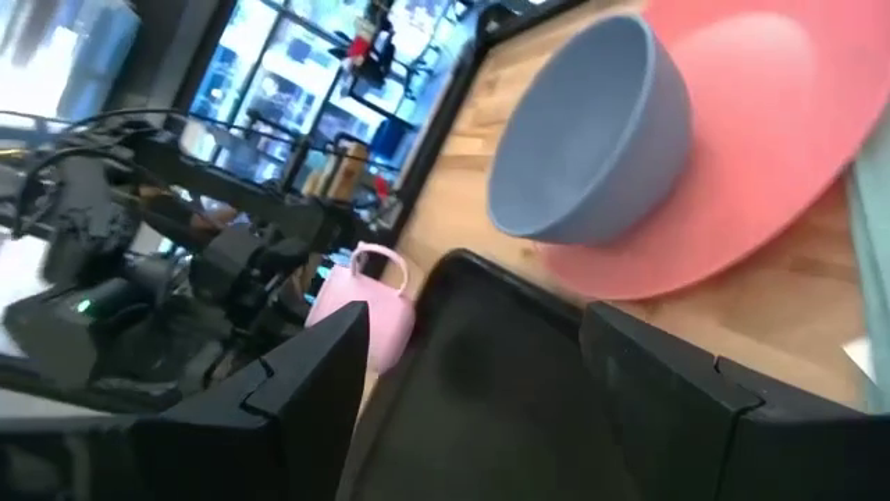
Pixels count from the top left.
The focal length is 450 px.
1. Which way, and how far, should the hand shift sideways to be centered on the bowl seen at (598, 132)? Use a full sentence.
The left-right offset of the bowl seen at (598, 132) with respect to the end effector is 107 millimeters to the right.
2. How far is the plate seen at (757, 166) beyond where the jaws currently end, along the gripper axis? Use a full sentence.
Along where the gripper points, the separation between its tips and the plate seen at (757, 166) is 143 millimeters.
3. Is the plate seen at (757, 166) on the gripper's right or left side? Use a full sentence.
With the gripper as reference, the plate seen at (757, 166) sits to the right.
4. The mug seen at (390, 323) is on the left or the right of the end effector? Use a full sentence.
With the gripper as reference, the mug seen at (390, 323) sits to the left.
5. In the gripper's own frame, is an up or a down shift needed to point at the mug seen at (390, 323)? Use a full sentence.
In the gripper's frame, the vertical direction toward the mug seen at (390, 323) is down.
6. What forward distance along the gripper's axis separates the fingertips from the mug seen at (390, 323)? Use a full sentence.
Along the gripper's pointing direction, the mug seen at (390, 323) lies ahead of the fingertips by 260 millimeters.
